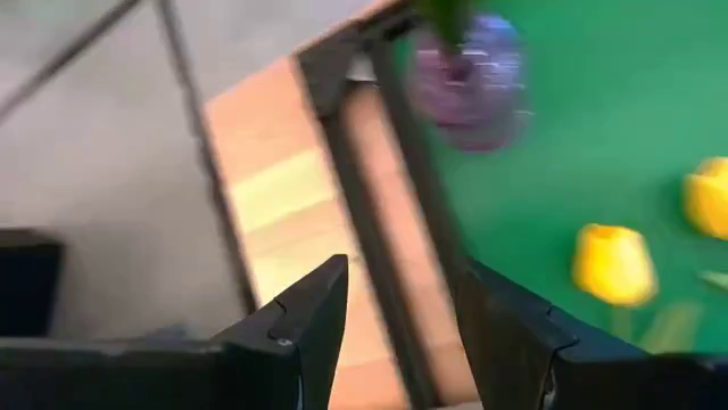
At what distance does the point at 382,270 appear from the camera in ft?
0.955

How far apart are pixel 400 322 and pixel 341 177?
0.403 feet

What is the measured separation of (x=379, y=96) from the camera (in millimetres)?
294

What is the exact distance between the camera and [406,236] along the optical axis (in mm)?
283

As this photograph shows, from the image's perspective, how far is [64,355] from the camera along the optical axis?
0.034 metres

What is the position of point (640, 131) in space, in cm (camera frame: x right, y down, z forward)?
(17.7, -5.0, 23.5)

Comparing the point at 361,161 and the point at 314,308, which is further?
the point at 361,161

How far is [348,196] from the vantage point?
0.295 m

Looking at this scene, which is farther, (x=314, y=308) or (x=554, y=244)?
(x=554, y=244)

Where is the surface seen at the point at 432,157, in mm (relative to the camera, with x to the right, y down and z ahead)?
(50, -40, 283)

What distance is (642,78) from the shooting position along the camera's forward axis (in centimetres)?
23.5

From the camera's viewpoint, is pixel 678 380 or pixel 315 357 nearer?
pixel 678 380

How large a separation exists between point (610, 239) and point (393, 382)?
183mm

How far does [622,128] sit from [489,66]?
12.8 centimetres

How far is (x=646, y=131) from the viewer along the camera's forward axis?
23.4cm

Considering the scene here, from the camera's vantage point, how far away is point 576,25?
250mm

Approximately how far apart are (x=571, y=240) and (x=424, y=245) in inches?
3.94

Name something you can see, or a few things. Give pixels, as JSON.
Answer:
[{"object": "purple vase", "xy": [469, 79]}]
